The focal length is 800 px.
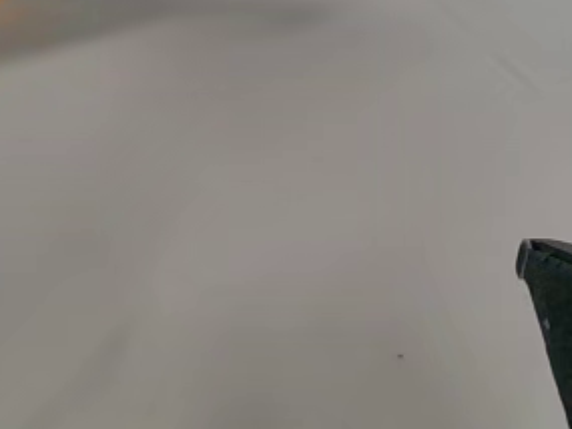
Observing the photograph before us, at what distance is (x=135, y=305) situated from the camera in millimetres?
233

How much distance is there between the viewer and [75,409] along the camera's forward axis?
0.660ft

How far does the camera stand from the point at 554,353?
0.328 ft

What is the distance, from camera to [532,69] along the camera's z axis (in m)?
0.417

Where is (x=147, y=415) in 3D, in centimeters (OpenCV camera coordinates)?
(-3.6, 5.2, 20.4)

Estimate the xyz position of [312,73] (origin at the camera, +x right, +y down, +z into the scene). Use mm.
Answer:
(11, -66, 372)

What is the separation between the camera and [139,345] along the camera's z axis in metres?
0.221

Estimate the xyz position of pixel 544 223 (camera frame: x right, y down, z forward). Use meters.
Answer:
(0.096, 0.003, 0.305)

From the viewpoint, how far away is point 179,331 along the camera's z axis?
0.228m

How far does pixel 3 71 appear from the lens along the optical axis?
0.329 m

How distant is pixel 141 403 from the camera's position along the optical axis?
0.206 m

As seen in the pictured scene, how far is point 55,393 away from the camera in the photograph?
0.667ft
